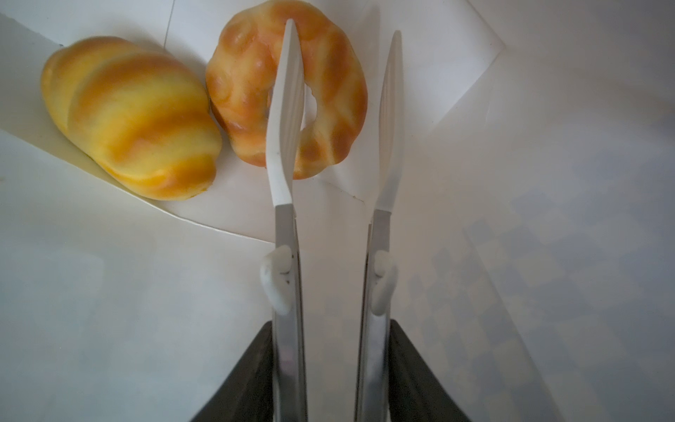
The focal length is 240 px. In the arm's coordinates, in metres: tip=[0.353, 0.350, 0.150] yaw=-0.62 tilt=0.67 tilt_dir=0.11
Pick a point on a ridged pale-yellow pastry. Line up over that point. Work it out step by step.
Ridged pale-yellow pastry: at (127, 101)
Spot straight below the gripper: (328, 337)
Gap right in the image ~ -0.073 m
Gap up in the image ~ 0.099 m
Image right, in the arm's axes = (cos(yaw), sin(yaw)) = (cos(-0.62), sin(-0.62)) = (0.814, -0.581)
Image up, in the arm's axes = (-sin(yaw), cos(yaw)) = (0.581, 0.814)
Move = gap right * image right + gap up * image up = -0.073 * (0.814, -0.581) + 0.099 * (0.581, 0.814) = (-0.002, 0.123) m
Goal = tip + move = (0.353, 0.350) + (-0.002, 0.123) = (0.351, 0.473) m
Distance to move = sqrt((-0.002)**2 + 0.123**2) = 0.123 m
Already lined up (within 0.02 m)? 0.123 >= 0.02, so no
